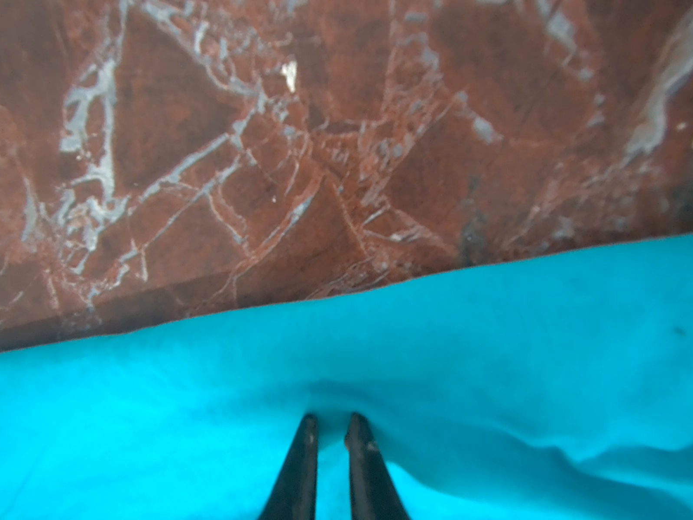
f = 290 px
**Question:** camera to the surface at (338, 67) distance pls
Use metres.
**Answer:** About 0.076 m from the camera.

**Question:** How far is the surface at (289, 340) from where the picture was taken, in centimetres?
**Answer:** 8.7 cm from the camera.

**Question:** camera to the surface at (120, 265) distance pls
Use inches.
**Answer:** 3.6 in.

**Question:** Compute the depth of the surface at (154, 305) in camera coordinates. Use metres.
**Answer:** Close to 0.093 m.

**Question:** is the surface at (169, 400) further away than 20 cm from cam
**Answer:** No

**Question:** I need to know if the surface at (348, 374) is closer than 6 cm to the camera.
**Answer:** No

